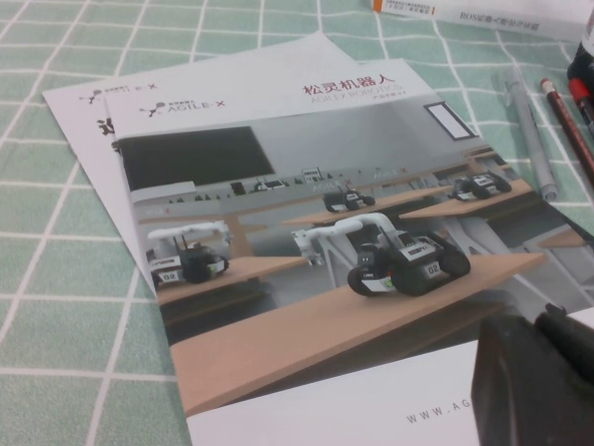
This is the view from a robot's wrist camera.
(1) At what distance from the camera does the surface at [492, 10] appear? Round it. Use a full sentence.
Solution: In this image, the depth of the surface at [492, 10] is roughly 0.48 metres.
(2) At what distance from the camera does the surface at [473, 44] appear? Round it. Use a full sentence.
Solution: In this image, the depth of the surface at [473, 44] is roughly 0.47 metres.
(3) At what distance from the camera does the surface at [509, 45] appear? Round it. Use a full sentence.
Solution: In this image, the depth of the surface at [509, 45] is roughly 0.47 metres.
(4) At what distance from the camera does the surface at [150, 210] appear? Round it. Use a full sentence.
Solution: In this image, the depth of the surface at [150, 210] is roughly 0.31 metres.
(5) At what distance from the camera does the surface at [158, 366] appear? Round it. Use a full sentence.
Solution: In this image, the depth of the surface at [158, 366] is roughly 0.25 metres.
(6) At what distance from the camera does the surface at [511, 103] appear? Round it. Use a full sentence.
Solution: In this image, the depth of the surface at [511, 103] is roughly 0.41 metres.
